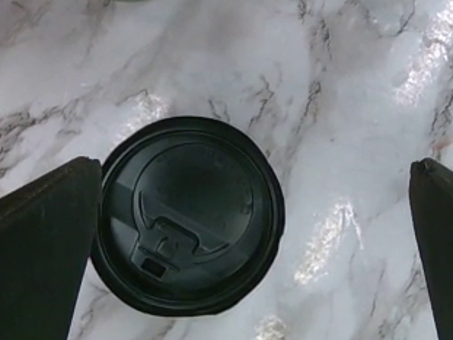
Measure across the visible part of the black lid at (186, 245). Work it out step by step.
True span ≈ 9.3 cm
Edge pixels: (177, 316), (205, 118)
Span in pixels = √((205 − 177)² + (316 − 118)²) = 200 px
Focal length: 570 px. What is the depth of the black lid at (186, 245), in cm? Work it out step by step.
Depth = focal length × true span ÷ span in pixels = 570 × 9.3 ÷ 200 = 26.5 cm
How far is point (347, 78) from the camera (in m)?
0.325
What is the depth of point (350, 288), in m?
0.323
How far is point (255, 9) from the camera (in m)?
0.320
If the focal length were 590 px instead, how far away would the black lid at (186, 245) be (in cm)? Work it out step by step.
Depth = focal length × true span ÷ span in pixels = 590 × 9.3 ÷ 200 = 27.4 cm
